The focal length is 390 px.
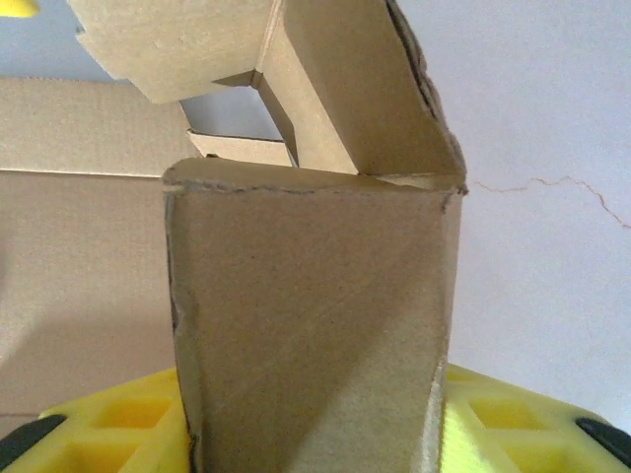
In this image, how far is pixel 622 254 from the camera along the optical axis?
0.240 meters

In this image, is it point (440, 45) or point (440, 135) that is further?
point (440, 45)

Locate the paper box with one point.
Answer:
(306,315)

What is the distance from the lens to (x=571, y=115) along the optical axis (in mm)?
231

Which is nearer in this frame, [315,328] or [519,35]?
[315,328]

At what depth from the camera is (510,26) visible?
22.5cm

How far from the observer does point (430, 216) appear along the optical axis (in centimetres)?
6.1

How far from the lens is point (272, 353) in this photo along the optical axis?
0.200 ft

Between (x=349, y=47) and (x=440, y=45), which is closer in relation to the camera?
(x=349, y=47)

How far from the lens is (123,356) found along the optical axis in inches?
8.78

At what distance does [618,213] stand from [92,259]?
12.44 inches

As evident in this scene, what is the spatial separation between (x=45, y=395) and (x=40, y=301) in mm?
56

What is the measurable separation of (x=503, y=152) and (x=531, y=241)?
0.058 m

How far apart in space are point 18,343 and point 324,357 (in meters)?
0.233

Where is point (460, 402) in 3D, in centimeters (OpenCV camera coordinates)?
(2.6, 3.0, 6.9)

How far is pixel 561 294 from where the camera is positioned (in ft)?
0.786

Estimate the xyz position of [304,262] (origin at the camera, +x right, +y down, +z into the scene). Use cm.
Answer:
(-0.1, 0.4, 5.9)

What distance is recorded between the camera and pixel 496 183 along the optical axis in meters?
0.232
